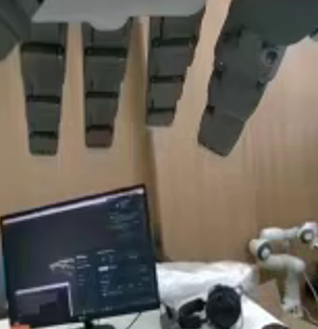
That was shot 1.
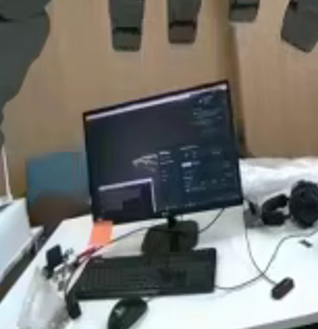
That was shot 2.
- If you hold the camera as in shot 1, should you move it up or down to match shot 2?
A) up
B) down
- B)
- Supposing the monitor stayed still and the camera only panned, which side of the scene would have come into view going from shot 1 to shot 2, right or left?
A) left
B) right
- A)
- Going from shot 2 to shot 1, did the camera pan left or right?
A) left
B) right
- B)
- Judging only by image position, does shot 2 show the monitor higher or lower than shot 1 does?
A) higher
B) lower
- A)
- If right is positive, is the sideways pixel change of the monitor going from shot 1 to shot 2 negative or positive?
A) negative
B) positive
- B)
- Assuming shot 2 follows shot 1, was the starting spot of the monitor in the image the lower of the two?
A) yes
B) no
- A)
